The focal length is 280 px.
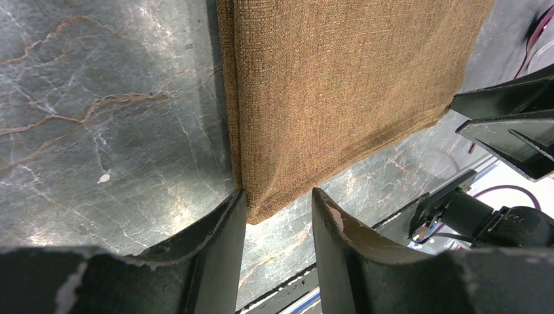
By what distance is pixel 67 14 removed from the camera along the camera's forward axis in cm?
8.4

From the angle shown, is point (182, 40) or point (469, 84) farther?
point (469, 84)

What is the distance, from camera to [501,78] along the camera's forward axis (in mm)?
363

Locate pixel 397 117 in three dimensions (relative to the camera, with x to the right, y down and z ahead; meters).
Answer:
(0.097, -0.032, 0.225)

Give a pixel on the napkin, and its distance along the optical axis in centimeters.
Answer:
[340,78], 16.0 centimeters

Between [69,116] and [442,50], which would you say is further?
[442,50]

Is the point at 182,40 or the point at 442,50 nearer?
the point at 182,40

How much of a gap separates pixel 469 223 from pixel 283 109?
0.43m

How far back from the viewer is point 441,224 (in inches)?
18.98

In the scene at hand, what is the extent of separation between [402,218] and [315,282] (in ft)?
0.54

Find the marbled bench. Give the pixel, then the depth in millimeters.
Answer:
(97, 131), 104 millimeters

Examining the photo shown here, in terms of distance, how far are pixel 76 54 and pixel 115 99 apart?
0.72 inches

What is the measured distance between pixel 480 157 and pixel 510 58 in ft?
0.71

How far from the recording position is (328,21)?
134 millimetres

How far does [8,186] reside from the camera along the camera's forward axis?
9.6 cm

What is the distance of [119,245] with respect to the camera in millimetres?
134

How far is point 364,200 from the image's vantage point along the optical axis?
281 mm

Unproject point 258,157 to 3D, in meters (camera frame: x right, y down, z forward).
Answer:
(-0.009, 0.000, 0.140)

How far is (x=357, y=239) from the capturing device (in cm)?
8.0
